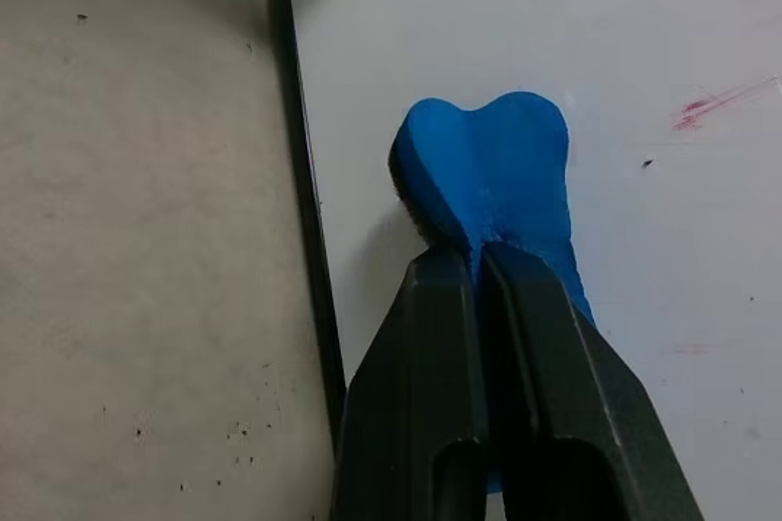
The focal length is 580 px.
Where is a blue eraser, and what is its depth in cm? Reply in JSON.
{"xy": [490, 179], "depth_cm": 10.9}
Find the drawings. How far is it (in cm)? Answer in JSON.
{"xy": [727, 104], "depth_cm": 10.7}
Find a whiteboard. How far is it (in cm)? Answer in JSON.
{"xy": [647, 13], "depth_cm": 11.7}
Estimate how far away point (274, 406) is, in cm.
11.9
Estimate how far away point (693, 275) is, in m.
0.102
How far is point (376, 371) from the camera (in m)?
0.067
